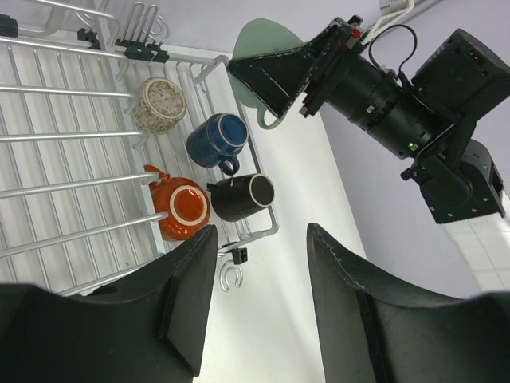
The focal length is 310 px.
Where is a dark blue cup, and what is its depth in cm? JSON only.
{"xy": [215, 144], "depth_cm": 42.3}
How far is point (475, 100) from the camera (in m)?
0.266
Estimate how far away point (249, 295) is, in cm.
53.8
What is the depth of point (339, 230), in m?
0.767
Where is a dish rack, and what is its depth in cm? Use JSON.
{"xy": [78, 219], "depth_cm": 38.6}
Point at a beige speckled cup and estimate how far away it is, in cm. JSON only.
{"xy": [160, 108], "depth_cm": 41.1}
